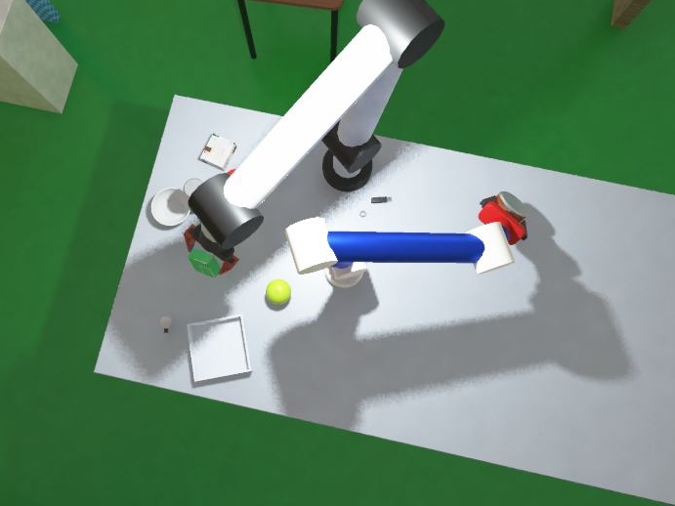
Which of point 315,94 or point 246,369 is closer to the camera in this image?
point 315,94

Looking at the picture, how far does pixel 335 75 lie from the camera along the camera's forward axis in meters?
0.90

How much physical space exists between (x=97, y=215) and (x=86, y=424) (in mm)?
902

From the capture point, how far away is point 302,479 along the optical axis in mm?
2153

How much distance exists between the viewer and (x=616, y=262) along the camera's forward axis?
1397mm

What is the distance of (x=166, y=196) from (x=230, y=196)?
1.590 ft

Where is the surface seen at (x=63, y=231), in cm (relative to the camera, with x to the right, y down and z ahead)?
(-122.0, -9.4, 233.1)

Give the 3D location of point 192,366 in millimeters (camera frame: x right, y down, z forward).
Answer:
(-355, 279, 1290)

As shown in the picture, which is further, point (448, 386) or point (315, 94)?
point (448, 386)

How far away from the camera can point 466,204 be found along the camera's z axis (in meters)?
1.42

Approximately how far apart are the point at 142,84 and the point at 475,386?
2047 mm

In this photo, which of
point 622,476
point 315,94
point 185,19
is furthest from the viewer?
point 185,19

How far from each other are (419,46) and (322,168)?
54.7cm

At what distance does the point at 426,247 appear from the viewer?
1.02 m

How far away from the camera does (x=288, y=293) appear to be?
1.31m

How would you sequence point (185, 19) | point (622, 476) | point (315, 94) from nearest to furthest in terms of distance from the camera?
point (315, 94), point (622, 476), point (185, 19)

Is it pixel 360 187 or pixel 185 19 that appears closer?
pixel 360 187

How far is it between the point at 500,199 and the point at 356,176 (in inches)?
14.34

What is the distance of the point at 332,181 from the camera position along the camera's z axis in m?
1.38

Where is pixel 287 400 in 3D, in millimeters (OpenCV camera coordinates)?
(-124, 366, 1305)

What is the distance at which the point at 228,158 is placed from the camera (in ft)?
4.61

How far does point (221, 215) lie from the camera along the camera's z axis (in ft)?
3.18

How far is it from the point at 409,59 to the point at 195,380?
0.88 metres
